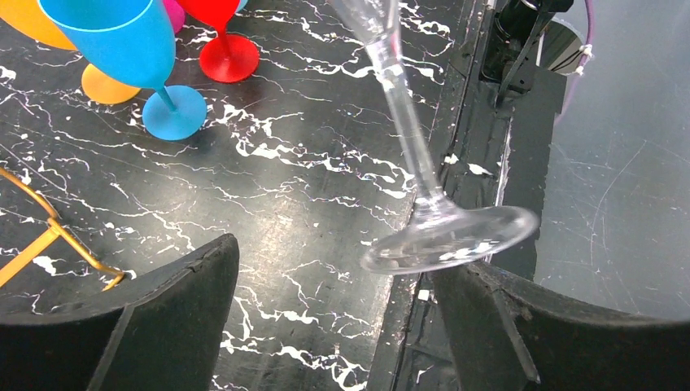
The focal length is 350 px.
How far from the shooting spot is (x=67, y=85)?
1.375 feet

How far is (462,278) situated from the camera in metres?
0.11

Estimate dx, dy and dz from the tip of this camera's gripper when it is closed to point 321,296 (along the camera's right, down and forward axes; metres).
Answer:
(-0.015, 0.082, 0.213)

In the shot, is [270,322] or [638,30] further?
[638,30]

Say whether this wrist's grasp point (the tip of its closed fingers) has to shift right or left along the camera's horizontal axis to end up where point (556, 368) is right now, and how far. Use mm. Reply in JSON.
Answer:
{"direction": "right", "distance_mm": 42}

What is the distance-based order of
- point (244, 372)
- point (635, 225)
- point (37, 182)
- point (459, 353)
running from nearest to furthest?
point (459, 353), point (244, 372), point (37, 182), point (635, 225)

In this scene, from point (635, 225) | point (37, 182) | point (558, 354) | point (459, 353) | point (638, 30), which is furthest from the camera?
point (638, 30)

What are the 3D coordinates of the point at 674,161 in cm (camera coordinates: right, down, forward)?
(43.2, -4.8, 44.7)

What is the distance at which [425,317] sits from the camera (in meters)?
0.36

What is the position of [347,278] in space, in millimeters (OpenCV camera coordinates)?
(10, 83, 370)

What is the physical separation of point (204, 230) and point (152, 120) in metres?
0.15

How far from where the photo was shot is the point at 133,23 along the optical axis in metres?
0.26

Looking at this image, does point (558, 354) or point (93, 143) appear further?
point (93, 143)

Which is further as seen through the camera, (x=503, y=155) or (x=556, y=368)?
(x=503, y=155)

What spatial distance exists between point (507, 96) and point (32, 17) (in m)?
0.51

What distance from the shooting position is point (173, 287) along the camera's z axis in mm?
90

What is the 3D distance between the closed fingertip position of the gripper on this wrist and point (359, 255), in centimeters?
23.4

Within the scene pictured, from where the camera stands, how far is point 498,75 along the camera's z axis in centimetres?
46.3

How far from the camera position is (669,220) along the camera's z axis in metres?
0.42

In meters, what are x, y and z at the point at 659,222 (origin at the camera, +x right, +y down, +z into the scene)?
(0.386, 0.029, 0.418)

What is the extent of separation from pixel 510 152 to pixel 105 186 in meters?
0.47

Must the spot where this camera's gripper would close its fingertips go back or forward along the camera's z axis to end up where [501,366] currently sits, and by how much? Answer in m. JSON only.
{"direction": "back", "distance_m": 0.066}

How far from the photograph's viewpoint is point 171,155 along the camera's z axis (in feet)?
1.31

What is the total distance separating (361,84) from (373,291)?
0.839 ft

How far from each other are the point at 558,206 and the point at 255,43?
16.82 inches

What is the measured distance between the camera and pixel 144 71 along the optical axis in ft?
0.98

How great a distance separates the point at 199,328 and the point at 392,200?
0.31 meters
